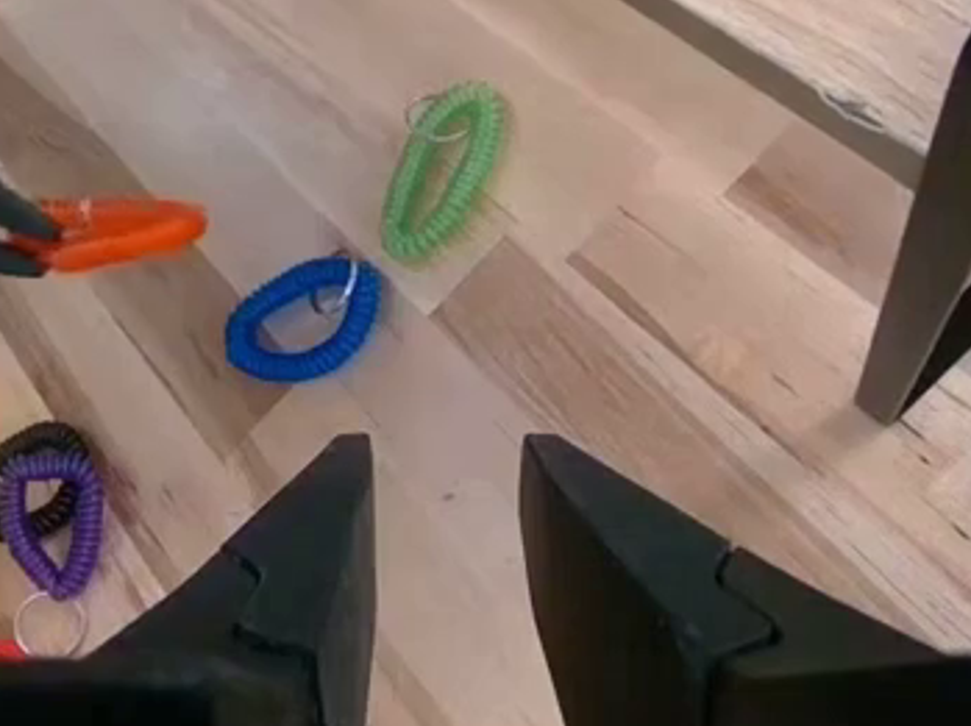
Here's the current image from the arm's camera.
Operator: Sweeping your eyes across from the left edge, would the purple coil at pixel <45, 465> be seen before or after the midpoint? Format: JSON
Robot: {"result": "before"}
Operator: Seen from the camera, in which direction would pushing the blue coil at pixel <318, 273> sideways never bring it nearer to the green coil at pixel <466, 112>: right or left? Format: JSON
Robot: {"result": "left"}
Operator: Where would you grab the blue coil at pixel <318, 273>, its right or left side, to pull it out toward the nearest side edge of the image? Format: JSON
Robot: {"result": "left"}
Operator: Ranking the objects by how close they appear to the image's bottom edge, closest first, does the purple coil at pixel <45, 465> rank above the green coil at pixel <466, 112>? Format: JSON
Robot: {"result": "yes"}
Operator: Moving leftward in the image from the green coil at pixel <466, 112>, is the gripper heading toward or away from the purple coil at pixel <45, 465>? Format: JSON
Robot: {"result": "toward"}
